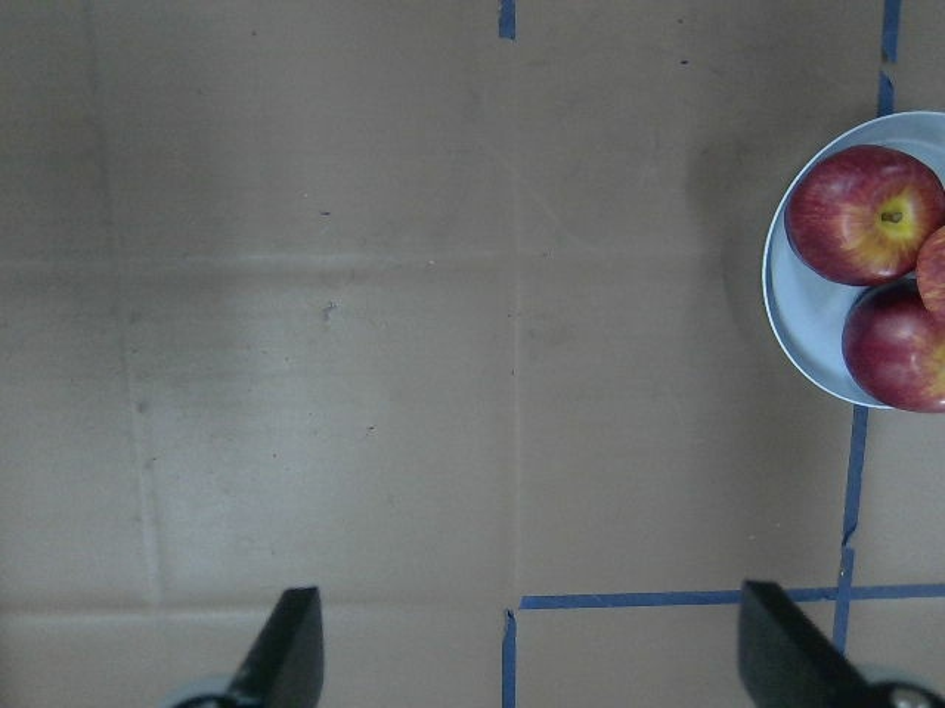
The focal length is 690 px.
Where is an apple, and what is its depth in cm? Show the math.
Position in the image: (861, 214)
Edges: (808, 173), (918, 251)
Size in the image = √((918 − 808)² + (251 − 173)²) = 135 px
Actual size ≈ 7.2 cm
Distance = focal length × actual size ÷ size in the image = 690 × 7.2 ÷ 135 = 36.8 cm
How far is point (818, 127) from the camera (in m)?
0.426
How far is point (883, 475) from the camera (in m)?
0.468
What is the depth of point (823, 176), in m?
0.378
